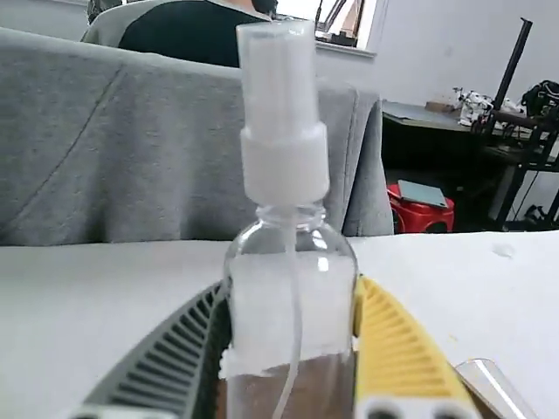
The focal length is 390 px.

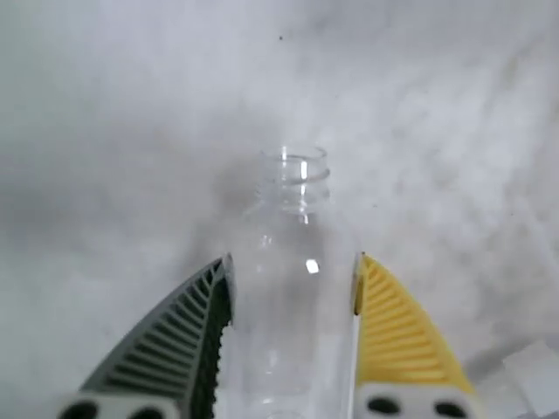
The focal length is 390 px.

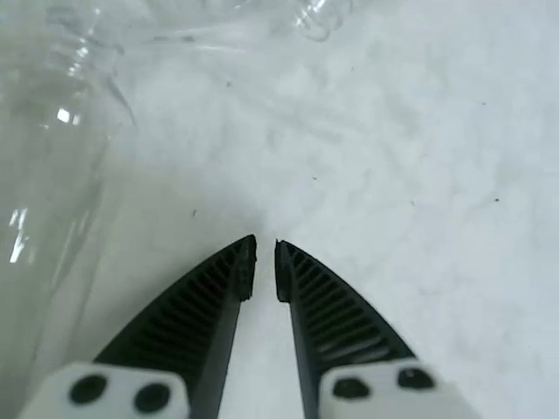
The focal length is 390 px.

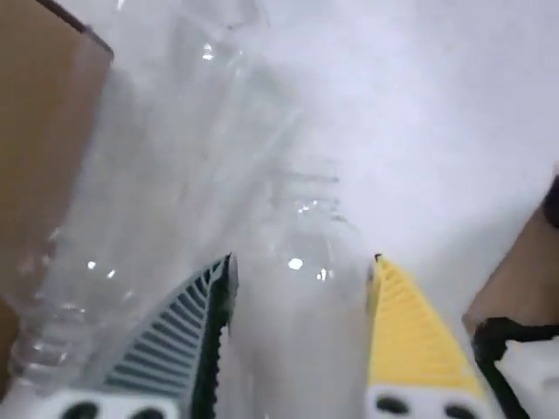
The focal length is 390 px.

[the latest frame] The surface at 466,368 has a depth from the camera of 0.085m.
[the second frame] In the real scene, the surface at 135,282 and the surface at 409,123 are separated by 0.111m, point to point.
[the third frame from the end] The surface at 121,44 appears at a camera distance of 0.116m.
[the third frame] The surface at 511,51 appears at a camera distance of 0.156m.
